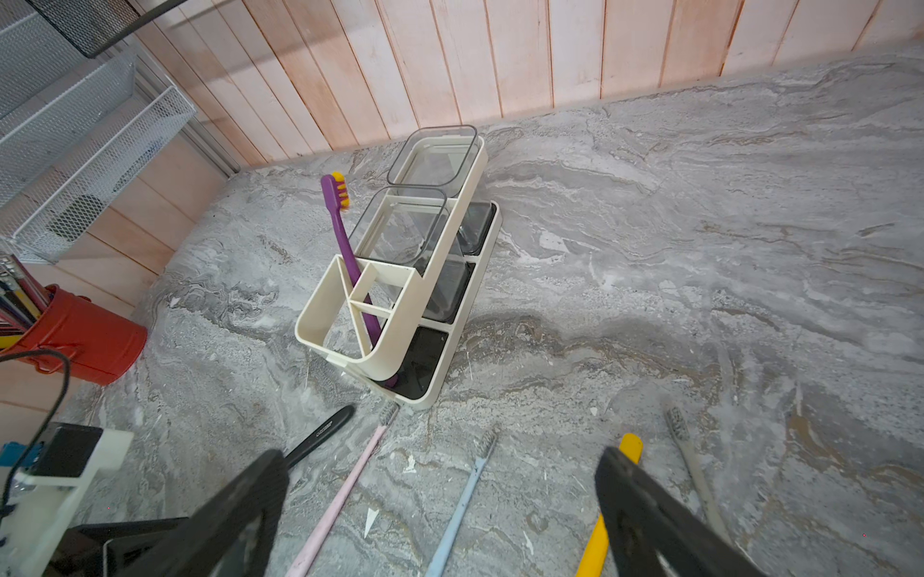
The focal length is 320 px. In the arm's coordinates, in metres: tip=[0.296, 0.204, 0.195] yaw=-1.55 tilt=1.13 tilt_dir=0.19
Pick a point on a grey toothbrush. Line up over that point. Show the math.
Grey toothbrush: at (675, 419)
Spot straight below the gripper: (533, 513)
Gap right in the picture ≈ 0.107 m
Gap up in the picture ≈ 0.048 m
Picture right, in the arm's axes = (cos(yaw), sin(yaw)) = (cos(-1.55), sin(-1.55)) = (0.021, -1.000)
Picture up, in the arm's axes = (-sin(yaw), cos(yaw)) = (1.000, 0.021)
Move = gap right * picture right + gap up * picture up = 0.107 * (0.021, -1.000) + 0.048 * (1.000, 0.021) = (0.050, -0.106) m
Goal = tip + move = (0.296, 0.204) + (0.050, -0.106) = (0.346, 0.098) m
Distance to move = sqrt(0.050^2 + (-0.106)^2) = 0.117 m
Lined up before moving (within 0.02 m)? 0.117 >= 0.02, so no
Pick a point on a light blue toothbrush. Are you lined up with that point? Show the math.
Light blue toothbrush: at (489, 439)
Spot straight below the gripper: (533, 513)
Gap right in the picture ≈ -0.026 m
Gap up in the picture ≈ 0.046 m
Picture right, in the arm's axes = (cos(yaw), sin(yaw)) = (cos(-1.55), sin(-1.55)) = (0.021, -1.000)
Picture up, in the arm's axes = (-sin(yaw), cos(yaw)) = (1.000, 0.021)
Move = gap right * picture right + gap up * picture up = -0.026 * (0.021, -1.000) + 0.046 * (1.000, 0.021) = (0.045, 0.027) m
Goal = tip + move = (0.296, 0.204) + (0.045, 0.027) = (0.341, 0.231) m
Distance to move = sqrt(0.045^2 + 0.027^2) = 0.052 m
Lined up (within 0.02 m)? 0.052 >= 0.02, so no
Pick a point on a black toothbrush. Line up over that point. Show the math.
Black toothbrush: at (338, 419)
Spot straight below the gripper: (533, 513)
Gap right in the picture ≈ -0.179 m
Gap up in the picture ≈ 0.076 m
Picture right, in the arm's axes = (cos(yaw), sin(yaw)) = (cos(-1.55), sin(-1.55)) = (0.021, -1.000)
Picture up, in the arm's axes = (-sin(yaw), cos(yaw)) = (1.000, 0.021)
Move = gap right * picture right + gap up * picture up = -0.179 * (0.021, -1.000) + 0.076 * (1.000, 0.021) = (0.072, 0.181) m
Goal = tip + move = (0.296, 0.204) + (0.072, 0.181) = (0.368, 0.385) m
Distance to move = sqrt(0.072^2 + 0.181^2) = 0.195 m
Lined up before moving (within 0.02 m)? 0.195 >= 0.02, so no
